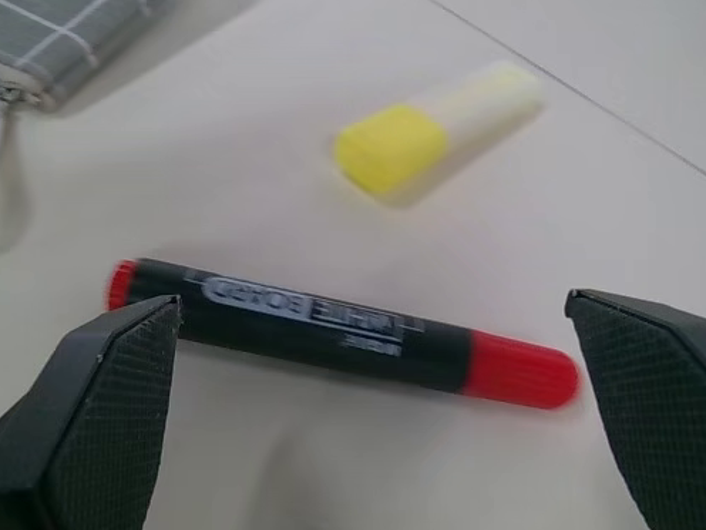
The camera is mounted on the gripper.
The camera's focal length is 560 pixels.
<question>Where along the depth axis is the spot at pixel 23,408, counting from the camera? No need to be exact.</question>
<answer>6cm</answer>
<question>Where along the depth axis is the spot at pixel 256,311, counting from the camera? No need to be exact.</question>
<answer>13cm</answer>
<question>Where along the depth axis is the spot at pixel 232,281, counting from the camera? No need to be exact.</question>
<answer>14cm</answer>
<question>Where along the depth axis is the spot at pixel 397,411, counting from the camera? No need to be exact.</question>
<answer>14cm</answer>
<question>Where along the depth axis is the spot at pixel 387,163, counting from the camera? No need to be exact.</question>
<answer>19cm</answer>
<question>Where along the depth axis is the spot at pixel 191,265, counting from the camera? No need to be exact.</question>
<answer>15cm</answer>
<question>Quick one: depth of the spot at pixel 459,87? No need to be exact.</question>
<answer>24cm</answer>
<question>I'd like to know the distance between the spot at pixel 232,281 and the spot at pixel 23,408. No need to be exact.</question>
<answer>8cm</answer>
